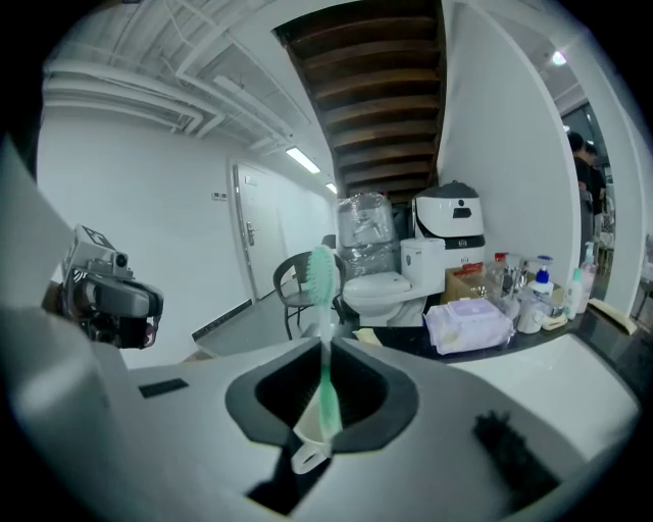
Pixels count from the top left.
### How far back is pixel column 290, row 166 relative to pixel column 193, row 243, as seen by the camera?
1.86 metres

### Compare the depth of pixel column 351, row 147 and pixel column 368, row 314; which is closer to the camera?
Pixel column 368, row 314

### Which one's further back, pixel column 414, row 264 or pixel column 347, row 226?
Pixel column 347, row 226

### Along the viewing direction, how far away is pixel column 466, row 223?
0.92 metres

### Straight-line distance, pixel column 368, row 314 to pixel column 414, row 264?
0.44 metres

